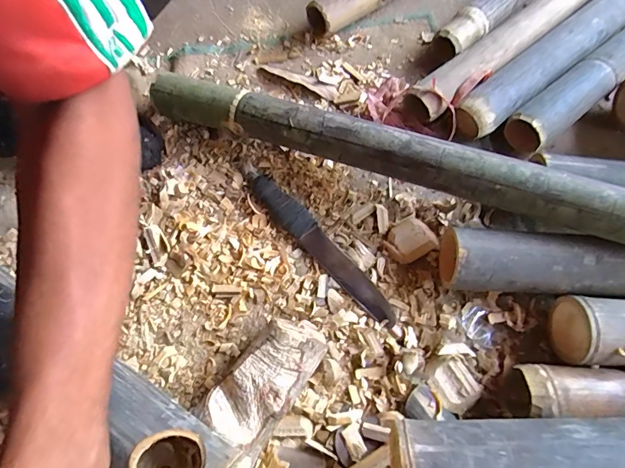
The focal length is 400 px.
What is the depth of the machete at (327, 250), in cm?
51.1
